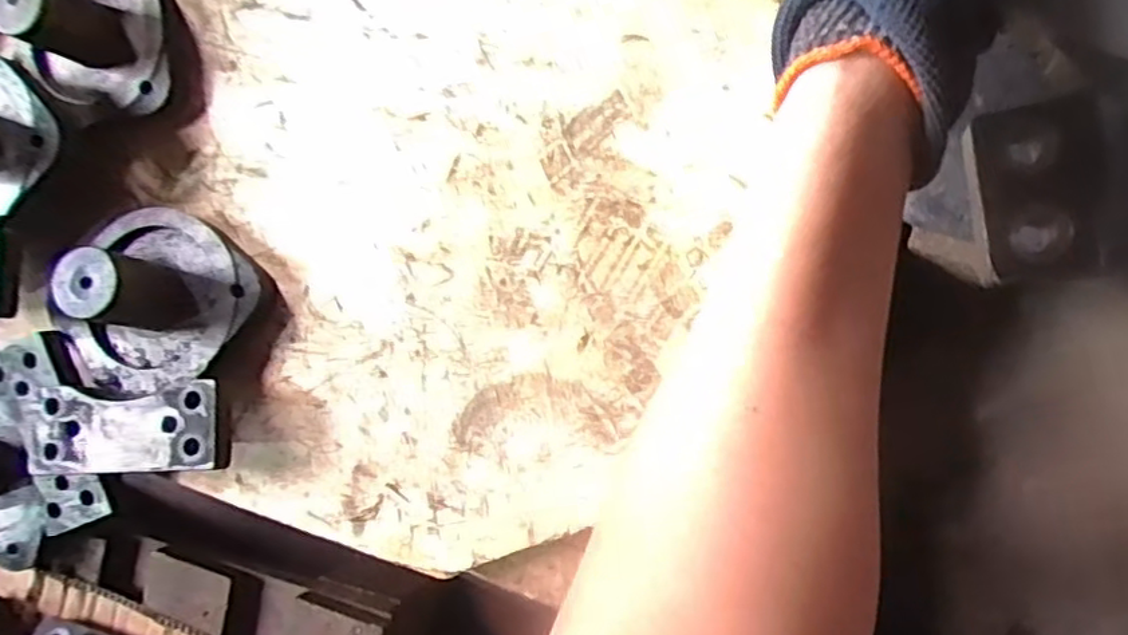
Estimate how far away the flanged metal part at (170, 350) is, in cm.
52.2
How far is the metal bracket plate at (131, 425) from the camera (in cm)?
50.4
